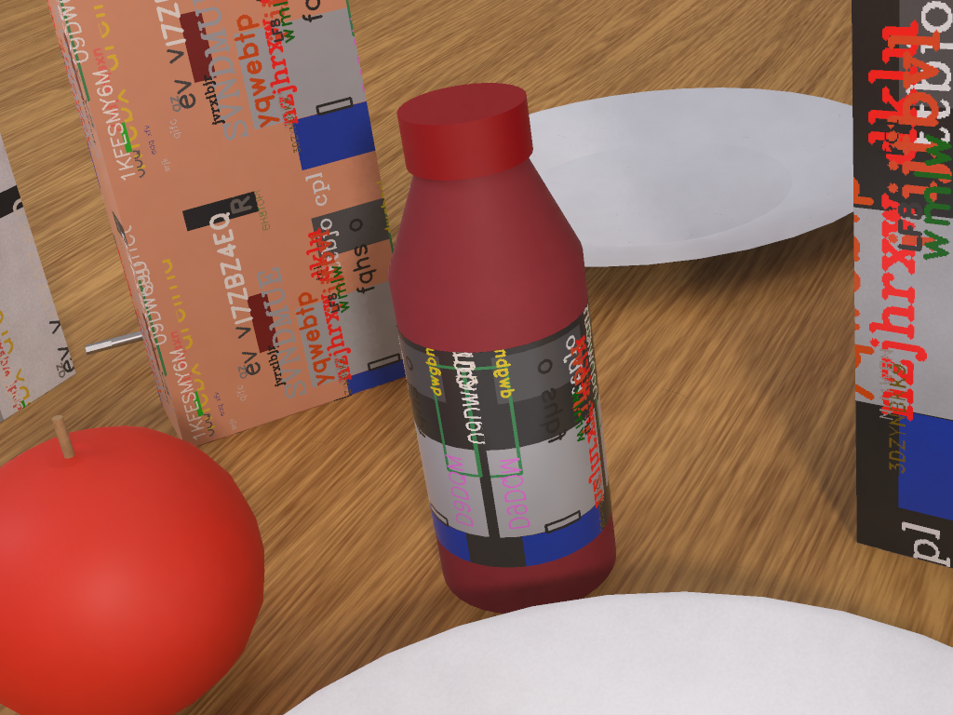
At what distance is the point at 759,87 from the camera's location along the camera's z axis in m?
0.703

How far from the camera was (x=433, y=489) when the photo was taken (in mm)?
341

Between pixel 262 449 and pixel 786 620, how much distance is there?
0.202m

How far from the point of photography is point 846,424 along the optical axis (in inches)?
15.82

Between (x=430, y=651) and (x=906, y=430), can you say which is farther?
(x=906, y=430)

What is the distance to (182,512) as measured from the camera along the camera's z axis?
301 millimetres

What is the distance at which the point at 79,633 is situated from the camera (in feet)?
0.944

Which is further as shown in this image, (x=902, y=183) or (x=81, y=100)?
(x=81, y=100)

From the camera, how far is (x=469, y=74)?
2.637 feet

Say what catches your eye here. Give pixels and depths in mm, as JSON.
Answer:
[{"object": "plate", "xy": [694, 170], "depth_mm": 596}]

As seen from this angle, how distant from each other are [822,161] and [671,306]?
0.130 meters

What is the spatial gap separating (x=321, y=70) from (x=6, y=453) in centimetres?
17.3

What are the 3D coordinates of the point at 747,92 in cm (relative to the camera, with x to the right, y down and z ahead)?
(13.2, -12.8, 64.8)

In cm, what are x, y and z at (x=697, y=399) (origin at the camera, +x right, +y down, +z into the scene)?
(7.1, 1.4, 42.7)

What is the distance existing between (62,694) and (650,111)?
0.447 metres

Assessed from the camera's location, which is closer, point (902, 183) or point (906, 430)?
point (902, 183)

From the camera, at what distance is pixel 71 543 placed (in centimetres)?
29.0

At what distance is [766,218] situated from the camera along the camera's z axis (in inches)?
20.89
